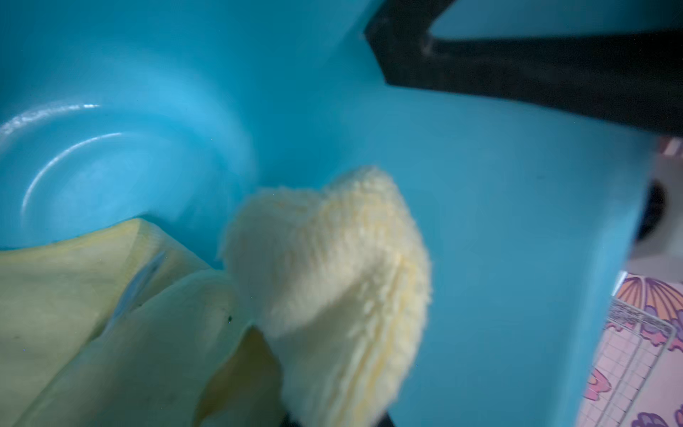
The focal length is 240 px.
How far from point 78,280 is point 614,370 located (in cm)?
71.2

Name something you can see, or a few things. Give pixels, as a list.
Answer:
- cloth [324,265]

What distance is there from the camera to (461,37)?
2.37 inches

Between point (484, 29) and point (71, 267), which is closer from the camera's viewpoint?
point (484, 29)

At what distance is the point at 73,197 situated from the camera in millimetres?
133

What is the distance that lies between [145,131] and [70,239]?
0.067 m

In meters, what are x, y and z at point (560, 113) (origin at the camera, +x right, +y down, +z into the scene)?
(0.056, -0.022, 0.060)

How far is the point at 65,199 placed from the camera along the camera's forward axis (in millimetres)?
131

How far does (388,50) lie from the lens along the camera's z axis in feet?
0.225

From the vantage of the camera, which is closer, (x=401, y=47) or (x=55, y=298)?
(x=401, y=47)

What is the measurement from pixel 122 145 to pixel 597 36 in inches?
7.62

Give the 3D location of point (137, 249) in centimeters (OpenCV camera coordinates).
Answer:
(-11.1, 2.1, 13.4)

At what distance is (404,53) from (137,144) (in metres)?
0.152

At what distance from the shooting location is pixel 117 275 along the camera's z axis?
0.423 feet

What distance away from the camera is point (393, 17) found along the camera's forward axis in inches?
2.58

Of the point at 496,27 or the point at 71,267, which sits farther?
the point at 71,267

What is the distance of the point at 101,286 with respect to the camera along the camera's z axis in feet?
0.411

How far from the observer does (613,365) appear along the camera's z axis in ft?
1.358
